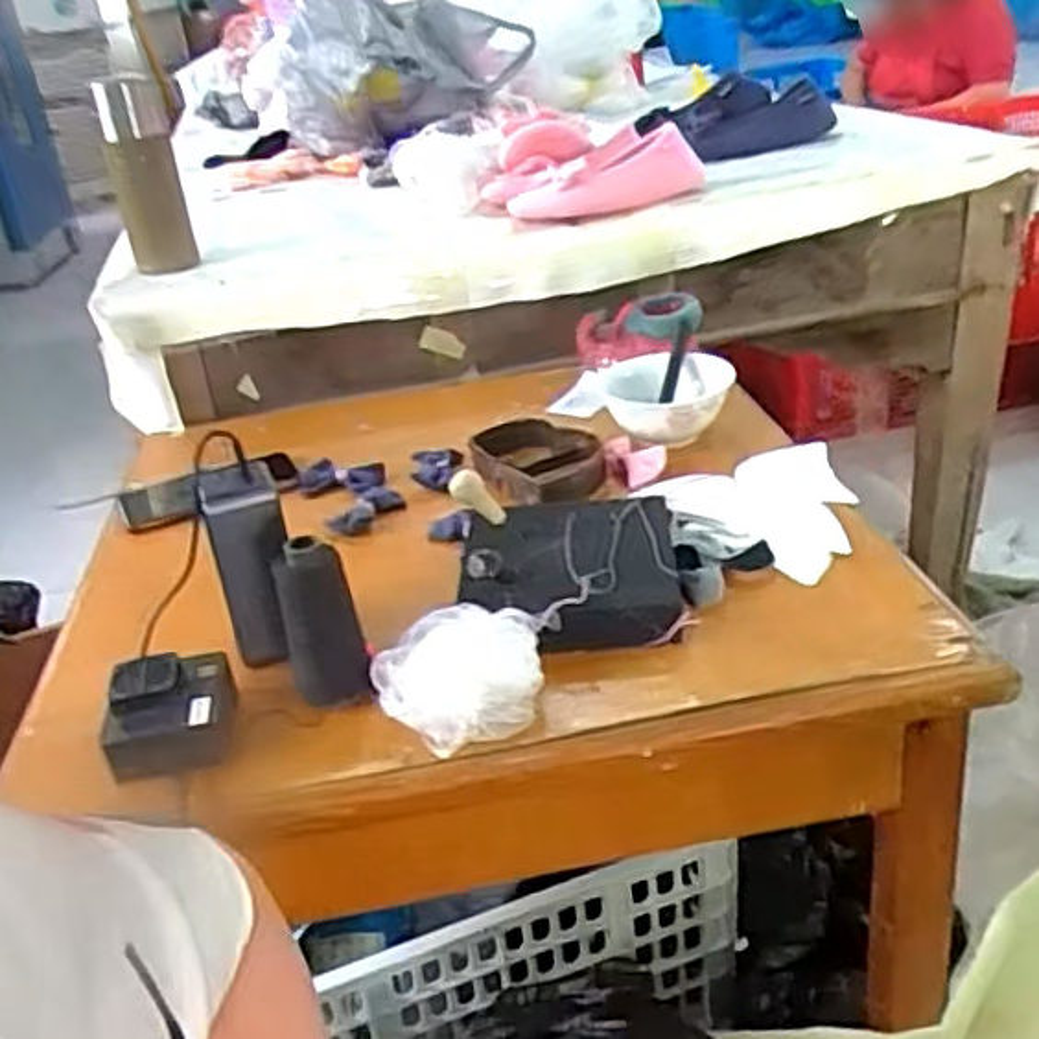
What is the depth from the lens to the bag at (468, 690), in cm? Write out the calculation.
Edge pixels: (371, 680), (544, 680)
Actual size parallel to the image plane ~ 10.6 cm
Apparent size = 544 - 371 = 173 px
Focal length ~ 1060 px
Depth = focal length * actual size / apparent size = 1060 * 10.6 / 173 = 64.9 cm
